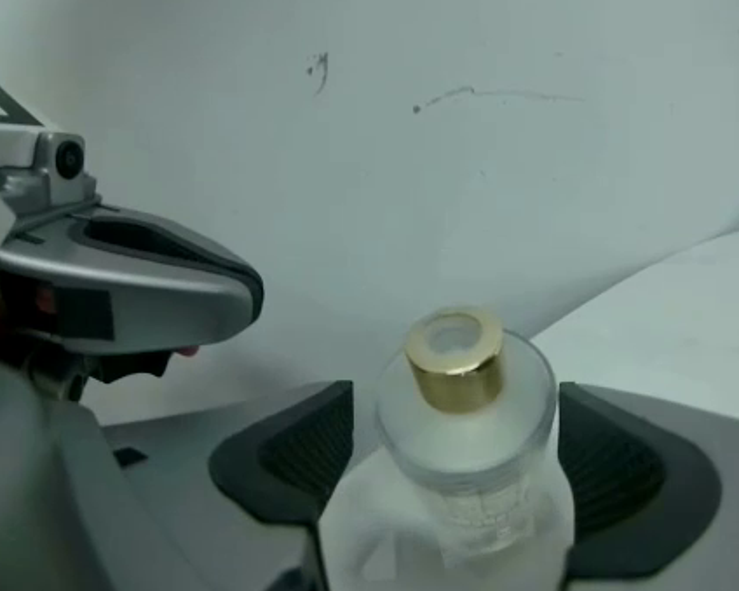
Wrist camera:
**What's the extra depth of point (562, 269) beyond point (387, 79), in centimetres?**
It's 6.4 centimeters farther away.

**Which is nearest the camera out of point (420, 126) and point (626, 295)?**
point (420, 126)

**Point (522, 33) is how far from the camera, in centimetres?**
It's 11.2 centimeters away.

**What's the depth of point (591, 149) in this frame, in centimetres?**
Depth: 14.8 centimeters.

